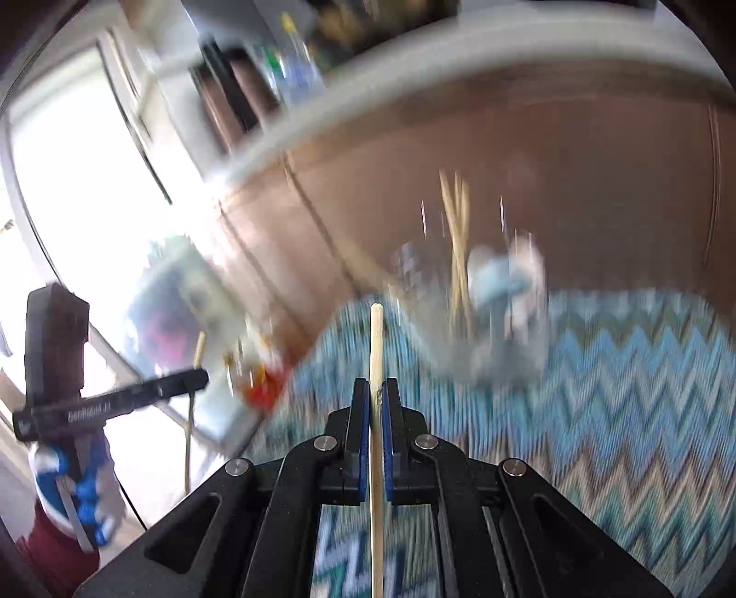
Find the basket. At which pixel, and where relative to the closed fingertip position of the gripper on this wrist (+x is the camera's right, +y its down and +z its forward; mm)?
(491, 356), offset (110, 5, 124)

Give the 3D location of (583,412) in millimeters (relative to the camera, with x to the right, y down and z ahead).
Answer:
(196, 93, 202)

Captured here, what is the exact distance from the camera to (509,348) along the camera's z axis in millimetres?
236

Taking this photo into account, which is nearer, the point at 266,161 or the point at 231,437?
the point at 266,161

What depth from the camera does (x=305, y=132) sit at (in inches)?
12.34

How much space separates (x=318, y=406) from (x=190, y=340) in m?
1.878

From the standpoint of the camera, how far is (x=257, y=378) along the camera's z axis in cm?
91.1

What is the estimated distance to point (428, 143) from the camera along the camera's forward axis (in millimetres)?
271

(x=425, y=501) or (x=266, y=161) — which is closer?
(x=425, y=501)

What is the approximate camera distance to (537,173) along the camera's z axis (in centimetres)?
23.7

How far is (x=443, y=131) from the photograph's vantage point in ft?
0.828

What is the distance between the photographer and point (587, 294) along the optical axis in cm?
29.1

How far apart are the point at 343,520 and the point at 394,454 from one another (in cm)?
23.3

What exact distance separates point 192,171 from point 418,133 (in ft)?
1.681

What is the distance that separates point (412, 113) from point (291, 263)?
385 mm

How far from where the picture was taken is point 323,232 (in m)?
0.450

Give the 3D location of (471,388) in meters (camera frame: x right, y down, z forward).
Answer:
(0.104, 0.081, 0.287)

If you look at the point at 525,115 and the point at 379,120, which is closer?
the point at 525,115
